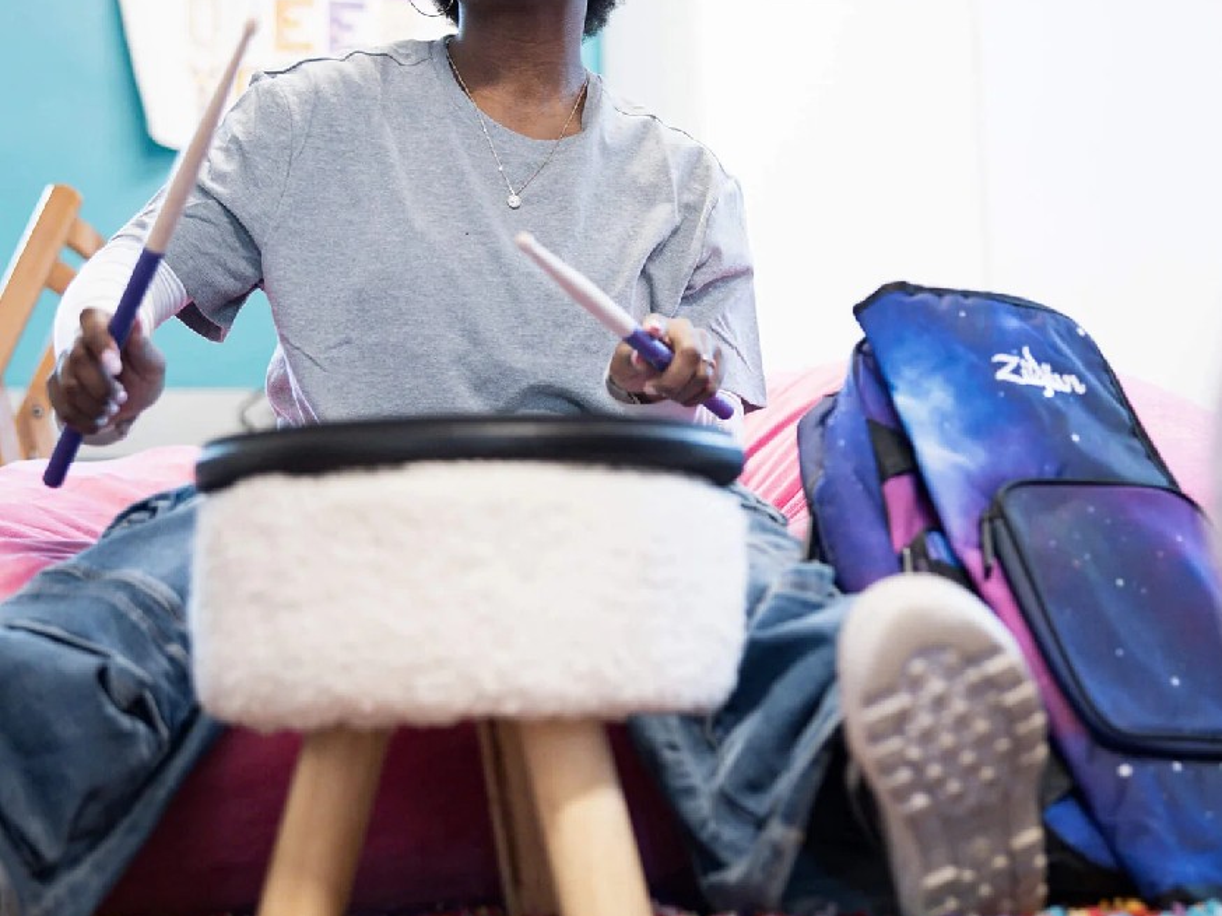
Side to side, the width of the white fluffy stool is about 1.0 feet.
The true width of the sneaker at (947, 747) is 0.4 feet.
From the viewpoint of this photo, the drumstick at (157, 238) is 6.3 feet away.
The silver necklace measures 0.4 feet across.
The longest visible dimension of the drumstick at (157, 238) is 1.1 feet.
